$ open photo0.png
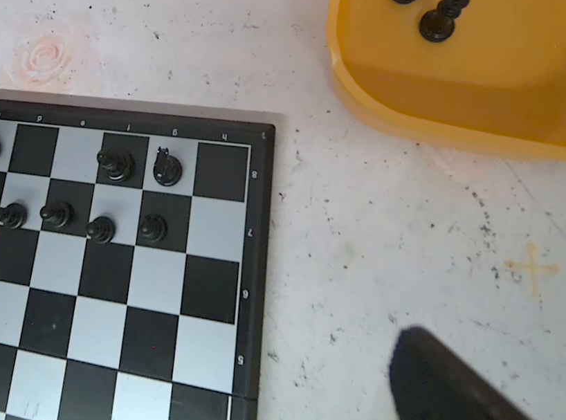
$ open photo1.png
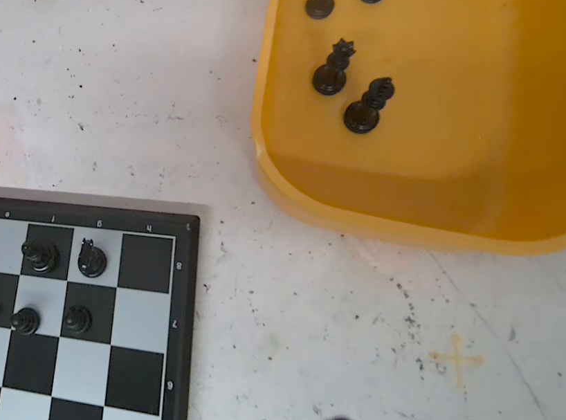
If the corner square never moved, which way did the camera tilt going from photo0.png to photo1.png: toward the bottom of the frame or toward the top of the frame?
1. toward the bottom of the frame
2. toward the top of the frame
2. toward the top of the frame
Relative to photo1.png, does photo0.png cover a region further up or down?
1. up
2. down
2. down
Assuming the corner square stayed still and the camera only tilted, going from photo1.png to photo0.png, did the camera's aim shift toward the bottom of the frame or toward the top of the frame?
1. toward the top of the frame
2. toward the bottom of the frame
2. toward the bottom of the frame
